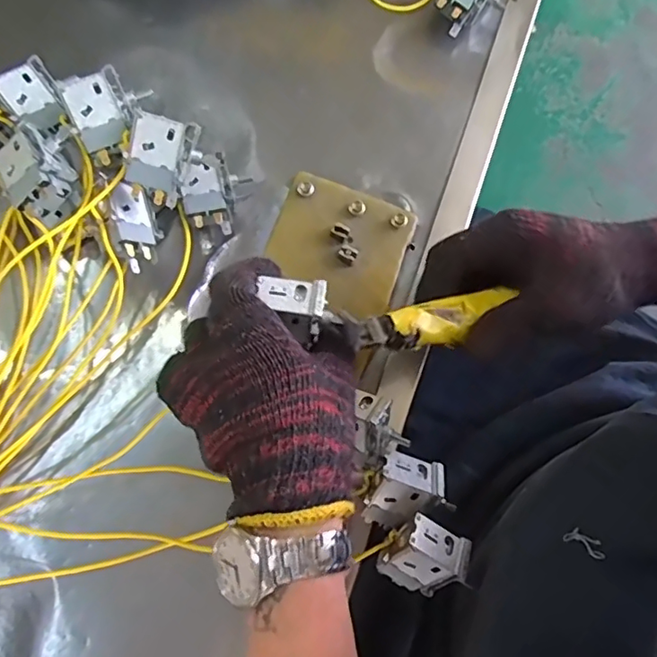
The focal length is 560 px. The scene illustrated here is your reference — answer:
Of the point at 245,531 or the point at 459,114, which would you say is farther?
the point at 459,114

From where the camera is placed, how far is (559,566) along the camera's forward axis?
0.915 feet

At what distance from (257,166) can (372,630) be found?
0.357 meters

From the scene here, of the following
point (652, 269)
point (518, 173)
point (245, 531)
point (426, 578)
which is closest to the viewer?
point (245, 531)

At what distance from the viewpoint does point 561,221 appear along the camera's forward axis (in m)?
0.312

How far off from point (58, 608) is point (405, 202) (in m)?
0.364

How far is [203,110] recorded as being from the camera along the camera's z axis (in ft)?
1.470

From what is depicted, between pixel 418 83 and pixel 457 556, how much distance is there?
351 millimetres

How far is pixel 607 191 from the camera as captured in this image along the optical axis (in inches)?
50.67

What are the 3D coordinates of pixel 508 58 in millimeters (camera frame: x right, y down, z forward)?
(148, -221, 457)

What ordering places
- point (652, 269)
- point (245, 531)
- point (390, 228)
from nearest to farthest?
point (245, 531) → point (652, 269) → point (390, 228)

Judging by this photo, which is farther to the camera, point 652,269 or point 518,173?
point 518,173

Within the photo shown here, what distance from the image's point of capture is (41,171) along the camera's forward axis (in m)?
0.336

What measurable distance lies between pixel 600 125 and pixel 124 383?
1.309 meters

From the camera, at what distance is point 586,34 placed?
4.362 ft

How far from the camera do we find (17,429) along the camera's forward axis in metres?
0.376

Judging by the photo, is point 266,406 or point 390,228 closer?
point 266,406

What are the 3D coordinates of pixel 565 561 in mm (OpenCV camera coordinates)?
(119, 116, 278)

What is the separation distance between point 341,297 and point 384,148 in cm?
12.8

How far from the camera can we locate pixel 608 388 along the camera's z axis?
17.03 inches

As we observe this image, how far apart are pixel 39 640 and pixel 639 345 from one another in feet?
1.591

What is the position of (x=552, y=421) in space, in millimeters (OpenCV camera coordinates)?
(174, 72, 433)

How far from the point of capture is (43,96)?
371 mm
